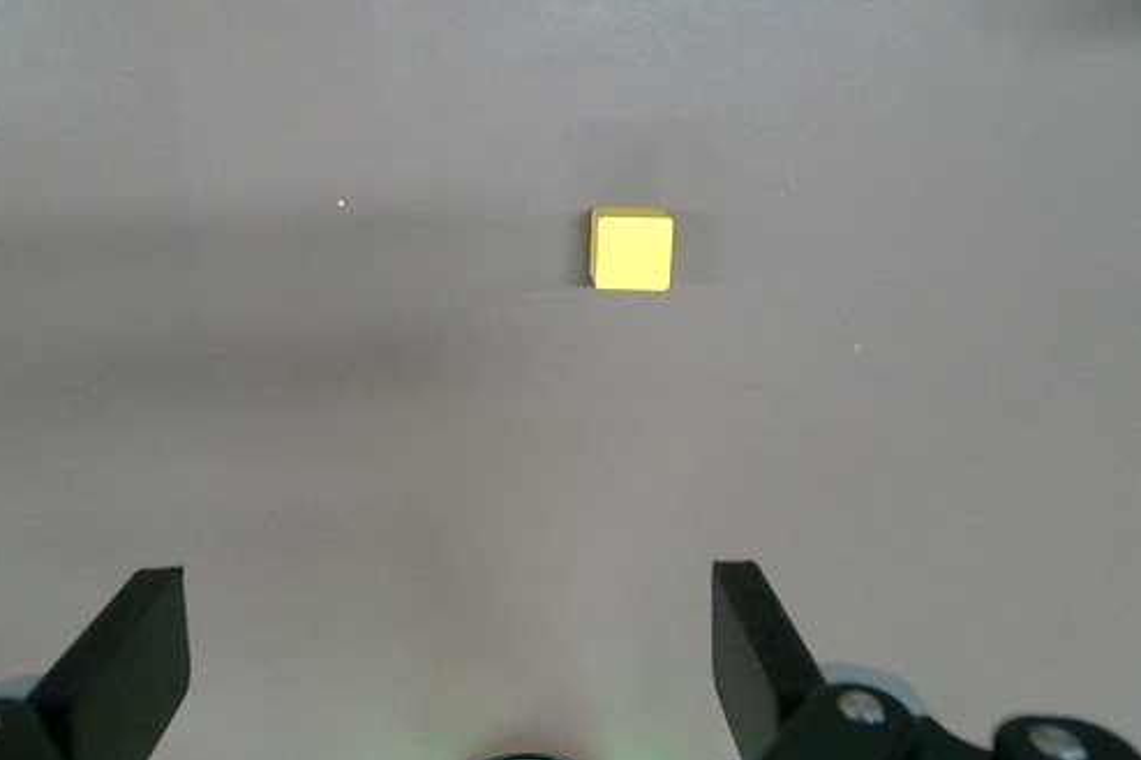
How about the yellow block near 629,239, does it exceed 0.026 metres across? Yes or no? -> yes
